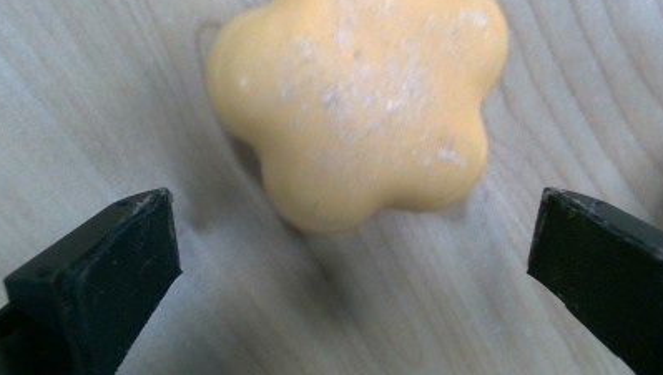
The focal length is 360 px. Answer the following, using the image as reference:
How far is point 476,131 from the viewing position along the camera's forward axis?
0.252 ft

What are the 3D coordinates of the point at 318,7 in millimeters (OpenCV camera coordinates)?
(-3, -35, 70)

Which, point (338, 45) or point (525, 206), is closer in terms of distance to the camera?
point (338, 45)

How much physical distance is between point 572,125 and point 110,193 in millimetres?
139

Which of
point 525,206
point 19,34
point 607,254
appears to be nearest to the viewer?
point 607,254

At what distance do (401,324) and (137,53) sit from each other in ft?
0.370

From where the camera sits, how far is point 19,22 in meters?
0.091

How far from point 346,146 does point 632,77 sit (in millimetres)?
101

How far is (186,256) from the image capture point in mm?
107

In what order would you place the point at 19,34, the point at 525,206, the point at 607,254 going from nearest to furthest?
the point at 607,254
the point at 19,34
the point at 525,206

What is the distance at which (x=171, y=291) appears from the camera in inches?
4.30

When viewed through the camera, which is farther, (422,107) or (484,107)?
(484,107)

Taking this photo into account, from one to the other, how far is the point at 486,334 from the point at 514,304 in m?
0.014

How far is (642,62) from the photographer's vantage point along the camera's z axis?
11.0 cm

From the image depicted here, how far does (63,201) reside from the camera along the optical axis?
0.100m

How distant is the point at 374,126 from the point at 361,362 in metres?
0.086

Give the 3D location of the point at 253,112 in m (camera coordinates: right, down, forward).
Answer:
(-0.016, -0.015, 0.073)

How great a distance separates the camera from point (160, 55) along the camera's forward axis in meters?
0.096

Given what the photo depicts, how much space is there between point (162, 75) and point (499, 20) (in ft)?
0.273

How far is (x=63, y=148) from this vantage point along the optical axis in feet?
0.320

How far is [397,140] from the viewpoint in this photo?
0.241ft

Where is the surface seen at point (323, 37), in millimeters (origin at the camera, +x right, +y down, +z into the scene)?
(-2, -29, 69)

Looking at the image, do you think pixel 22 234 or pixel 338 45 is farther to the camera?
pixel 22 234
